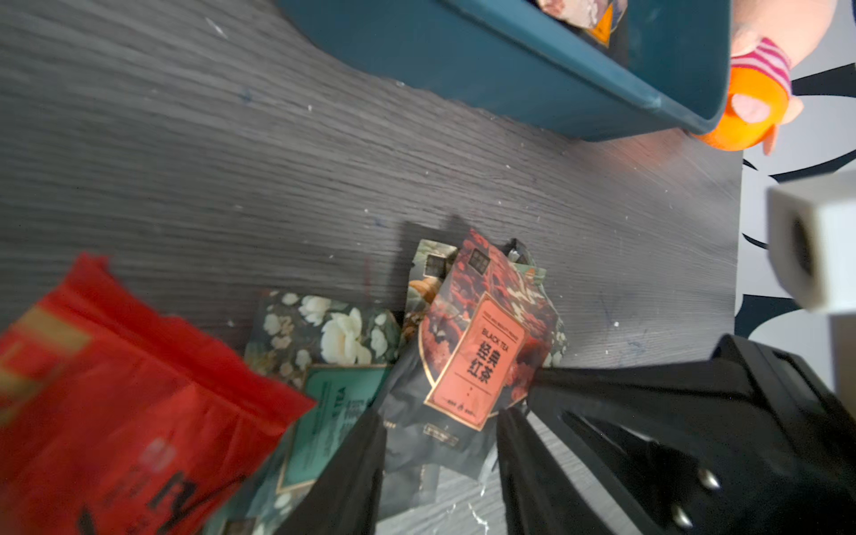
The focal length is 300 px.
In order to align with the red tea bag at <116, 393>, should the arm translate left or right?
Left, judging by the image.
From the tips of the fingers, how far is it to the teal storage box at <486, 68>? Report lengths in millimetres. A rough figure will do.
The fingertips are 111 millimeters from the teal storage box at <486, 68>.
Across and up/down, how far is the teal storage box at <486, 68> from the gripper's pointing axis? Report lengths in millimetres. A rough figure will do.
Aligning the claw with the teal storage box at <486, 68> in the tool frame takes 17 millimeters right and 96 millimeters up.
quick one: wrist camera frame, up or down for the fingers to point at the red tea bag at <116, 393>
Up in the wrist-cam view.
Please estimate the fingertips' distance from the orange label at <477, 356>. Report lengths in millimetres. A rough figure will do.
Looks like 38 millimeters.
